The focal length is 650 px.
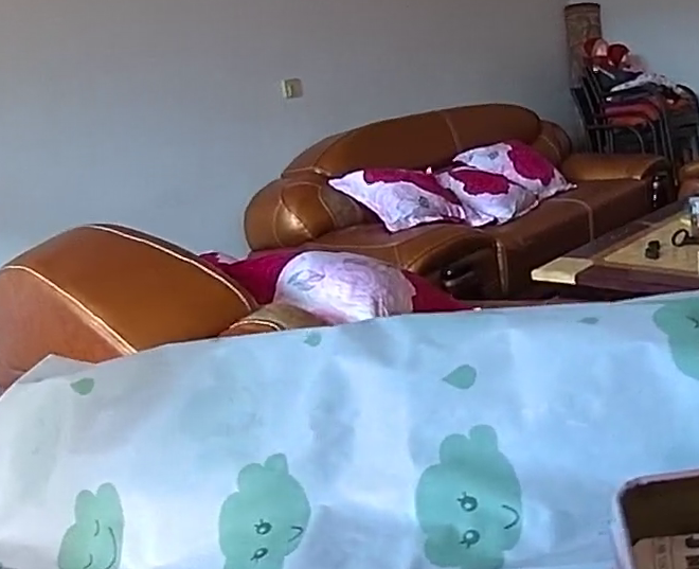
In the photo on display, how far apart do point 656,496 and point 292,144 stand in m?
2.854

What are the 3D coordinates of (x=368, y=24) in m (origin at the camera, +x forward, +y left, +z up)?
(3.153, -0.040, 1.338)

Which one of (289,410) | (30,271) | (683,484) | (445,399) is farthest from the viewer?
(30,271)

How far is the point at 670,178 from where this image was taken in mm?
3372

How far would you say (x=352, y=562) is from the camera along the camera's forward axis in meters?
0.244

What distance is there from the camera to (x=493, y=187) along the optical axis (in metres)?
2.746

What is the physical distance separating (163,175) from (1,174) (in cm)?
67.0

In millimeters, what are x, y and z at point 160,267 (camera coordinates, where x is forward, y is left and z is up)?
(1243, 372, 44)

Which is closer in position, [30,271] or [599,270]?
[30,271]

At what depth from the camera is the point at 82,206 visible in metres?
2.310

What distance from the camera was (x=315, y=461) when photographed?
28.3cm

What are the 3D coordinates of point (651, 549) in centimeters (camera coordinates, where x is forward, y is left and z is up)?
(19.1, -10.3, -8.9)

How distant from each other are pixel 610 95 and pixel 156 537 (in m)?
4.145

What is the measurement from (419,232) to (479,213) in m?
0.397

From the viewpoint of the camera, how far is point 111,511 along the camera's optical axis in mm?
295

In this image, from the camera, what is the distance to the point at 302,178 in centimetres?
269.4

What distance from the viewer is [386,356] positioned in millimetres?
298

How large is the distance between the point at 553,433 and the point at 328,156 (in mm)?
2617

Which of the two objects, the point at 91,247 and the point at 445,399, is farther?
the point at 91,247

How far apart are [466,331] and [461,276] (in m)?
1.907

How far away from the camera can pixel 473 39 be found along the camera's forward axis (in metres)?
3.657

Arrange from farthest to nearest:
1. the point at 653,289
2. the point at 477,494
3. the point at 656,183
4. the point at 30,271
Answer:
1. the point at 656,183
2. the point at 653,289
3. the point at 30,271
4. the point at 477,494
